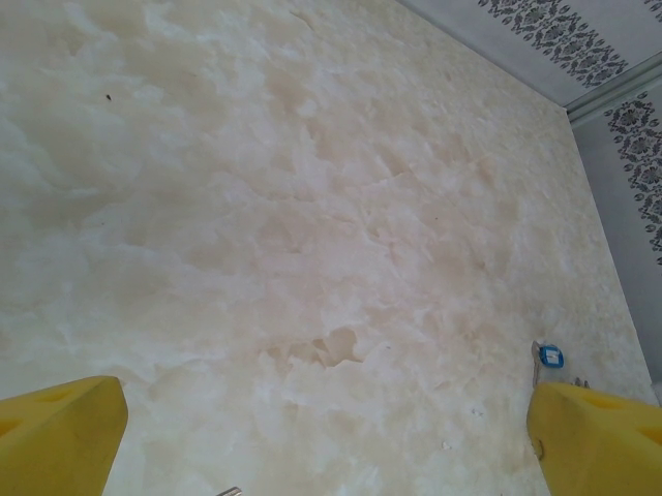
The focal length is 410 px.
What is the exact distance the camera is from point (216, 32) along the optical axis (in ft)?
1.059

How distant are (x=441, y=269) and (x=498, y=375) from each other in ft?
0.390

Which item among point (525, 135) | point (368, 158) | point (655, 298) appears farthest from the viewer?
point (655, 298)

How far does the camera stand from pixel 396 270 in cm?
35.9

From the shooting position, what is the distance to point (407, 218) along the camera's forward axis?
1.274ft

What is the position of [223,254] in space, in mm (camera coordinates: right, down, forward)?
(-66, 2, 268)

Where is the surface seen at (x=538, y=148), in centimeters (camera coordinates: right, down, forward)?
(33.4, -16.1, 63.0)

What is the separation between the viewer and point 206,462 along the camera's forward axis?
0.223m

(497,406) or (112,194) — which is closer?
(112,194)

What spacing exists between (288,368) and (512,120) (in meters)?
0.528

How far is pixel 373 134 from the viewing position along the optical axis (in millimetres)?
398

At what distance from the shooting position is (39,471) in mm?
69

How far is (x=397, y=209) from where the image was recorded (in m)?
0.385

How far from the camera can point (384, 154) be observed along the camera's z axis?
39.9 centimetres

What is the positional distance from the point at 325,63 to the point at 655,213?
0.658m

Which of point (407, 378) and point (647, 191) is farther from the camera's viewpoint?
point (647, 191)

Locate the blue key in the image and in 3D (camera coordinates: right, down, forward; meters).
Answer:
(550, 357), at (0.255, 0.119, 0.454)

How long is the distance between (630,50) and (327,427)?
2.644 ft
